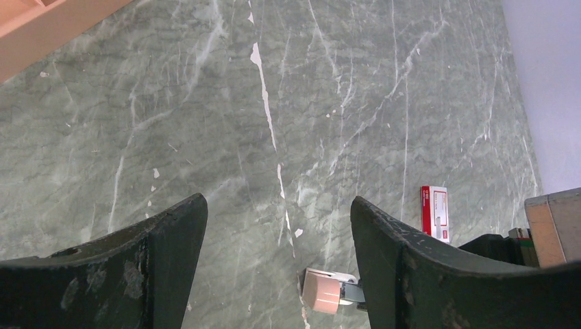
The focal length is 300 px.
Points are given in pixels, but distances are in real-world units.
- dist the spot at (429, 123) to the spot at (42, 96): 40.7 centimeters
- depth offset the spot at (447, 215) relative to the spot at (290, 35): 7.4 centimeters
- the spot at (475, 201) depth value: 43.6 centimeters
